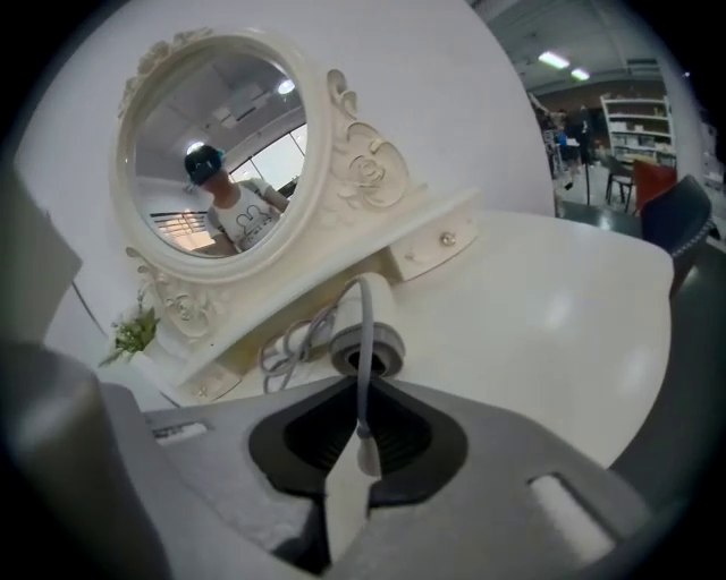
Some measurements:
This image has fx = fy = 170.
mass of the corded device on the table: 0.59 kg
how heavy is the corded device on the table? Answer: 0.59 kg
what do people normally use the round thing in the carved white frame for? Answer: checking their reflection
What's the distance to the point at (489,153) from the camera position? No need to be exact. Answer: Approximately 33 centimeters
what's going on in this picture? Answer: a gripper camera looks at a white vanity table with an ornate mirror, a corded device and a small plant on it, with shelves and chairs off in the background.
From the camera, how far is the dryer @ (391,341)? No need to be exact. Answer: Approximately 13 centimeters
